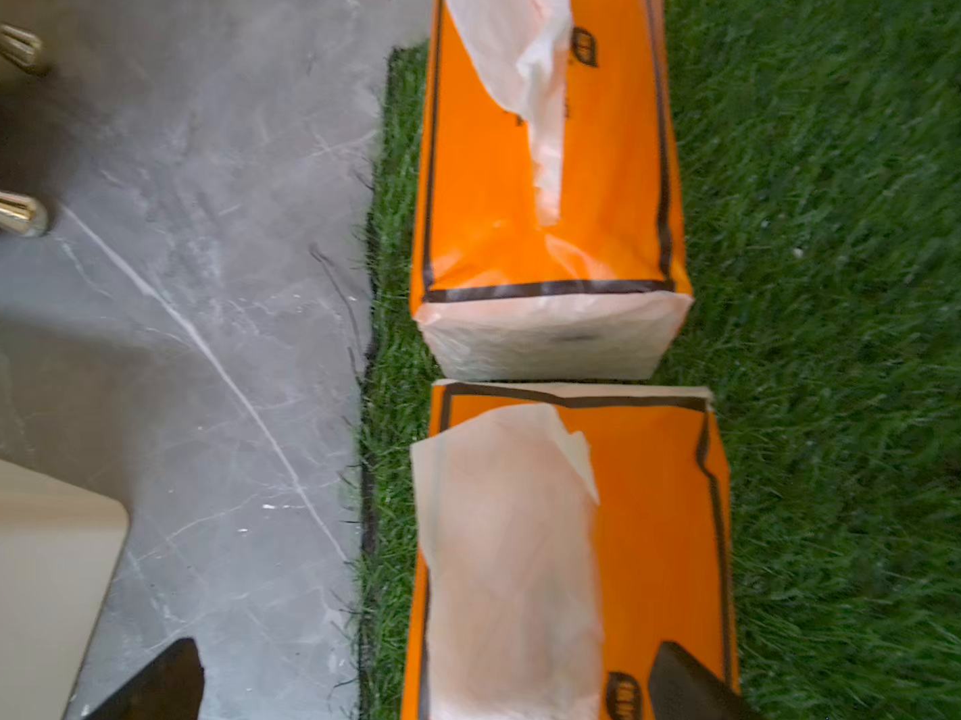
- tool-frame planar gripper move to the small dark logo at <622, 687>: right 5 cm, down 3 cm
